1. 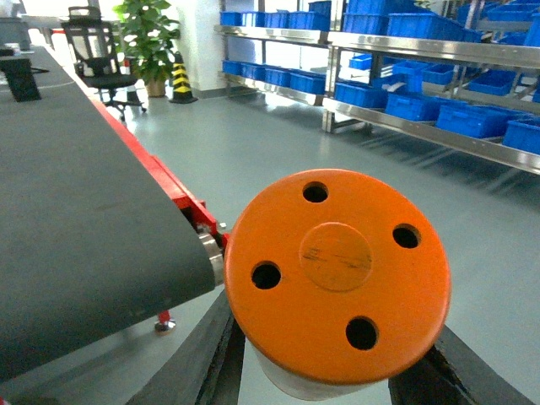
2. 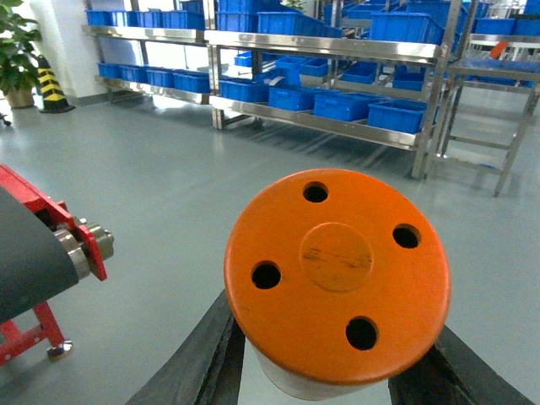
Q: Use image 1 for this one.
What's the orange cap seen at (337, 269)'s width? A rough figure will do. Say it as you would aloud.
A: forty-three millimetres
